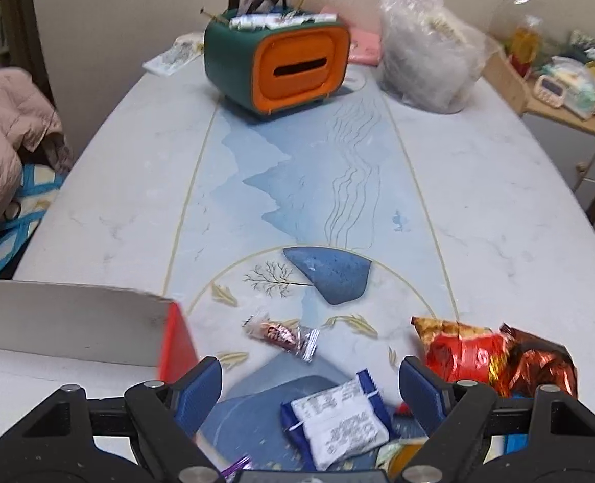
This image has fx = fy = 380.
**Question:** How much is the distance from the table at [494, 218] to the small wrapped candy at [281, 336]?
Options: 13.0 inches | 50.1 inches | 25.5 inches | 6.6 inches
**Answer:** 13.0 inches

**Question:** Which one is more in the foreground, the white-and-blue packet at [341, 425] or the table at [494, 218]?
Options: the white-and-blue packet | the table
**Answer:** the white-and-blue packet

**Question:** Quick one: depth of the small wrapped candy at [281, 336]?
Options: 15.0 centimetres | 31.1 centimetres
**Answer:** 31.1 centimetres

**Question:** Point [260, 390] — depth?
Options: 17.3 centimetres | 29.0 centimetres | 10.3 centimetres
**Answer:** 29.0 centimetres

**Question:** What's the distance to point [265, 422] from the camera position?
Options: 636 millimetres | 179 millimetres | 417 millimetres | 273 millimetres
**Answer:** 273 millimetres

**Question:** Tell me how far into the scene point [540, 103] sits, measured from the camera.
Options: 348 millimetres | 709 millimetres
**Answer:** 709 millimetres

